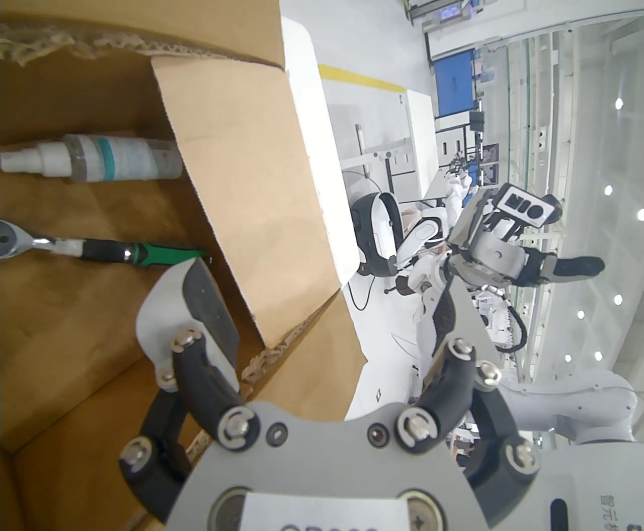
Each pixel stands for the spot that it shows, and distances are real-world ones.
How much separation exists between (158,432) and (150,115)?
255 mm

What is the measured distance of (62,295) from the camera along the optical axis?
192 millimetres

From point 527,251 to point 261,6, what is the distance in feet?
1.12

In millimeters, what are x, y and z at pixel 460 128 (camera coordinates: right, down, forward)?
(1396, -1457, 2475)

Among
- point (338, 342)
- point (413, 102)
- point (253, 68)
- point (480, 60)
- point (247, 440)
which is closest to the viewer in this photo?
point (247, 440)

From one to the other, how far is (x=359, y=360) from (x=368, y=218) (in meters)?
1.62

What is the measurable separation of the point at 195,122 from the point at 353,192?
7.092 ft

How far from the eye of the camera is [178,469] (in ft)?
0.20

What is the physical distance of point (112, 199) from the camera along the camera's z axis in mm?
223

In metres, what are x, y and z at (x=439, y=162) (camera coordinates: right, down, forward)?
(1.253, -1.167, 2.668)

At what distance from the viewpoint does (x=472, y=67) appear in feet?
15.57

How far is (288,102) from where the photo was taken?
0.707 ft

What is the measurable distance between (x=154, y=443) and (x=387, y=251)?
6.517ft

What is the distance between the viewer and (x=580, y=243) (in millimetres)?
4980

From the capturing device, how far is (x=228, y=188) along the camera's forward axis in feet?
0.59

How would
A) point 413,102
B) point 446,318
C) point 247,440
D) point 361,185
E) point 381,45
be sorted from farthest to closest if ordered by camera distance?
1. point 381,45
2. point 361,185
3. point 413,102
4. point 446,318
5. point 247,440

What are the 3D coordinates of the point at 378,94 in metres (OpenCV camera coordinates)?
(0.572, -1.990, 2.720)

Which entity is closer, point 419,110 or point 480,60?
point 419,110

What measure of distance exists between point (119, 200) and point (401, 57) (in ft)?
15.46

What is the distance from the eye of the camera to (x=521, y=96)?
477.4 centimetres

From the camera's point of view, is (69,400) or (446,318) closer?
(446,318)

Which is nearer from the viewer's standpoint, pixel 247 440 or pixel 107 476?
pixel 247 440

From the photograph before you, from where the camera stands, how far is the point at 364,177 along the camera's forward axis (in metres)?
2.38
